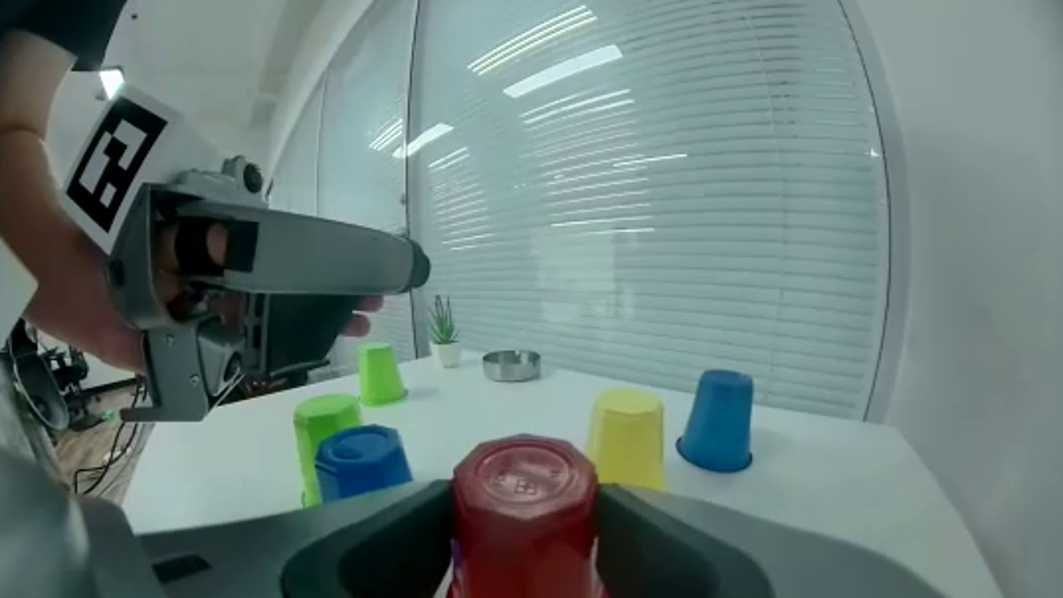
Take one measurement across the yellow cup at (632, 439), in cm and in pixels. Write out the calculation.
True span ≈ 5.0 cm
Endpoints: (588, 439), (664, 439)
Apparent span = 664 - 588 = 76 px
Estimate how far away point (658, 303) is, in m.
0.463
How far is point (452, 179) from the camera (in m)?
0.700
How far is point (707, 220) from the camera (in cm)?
39.2
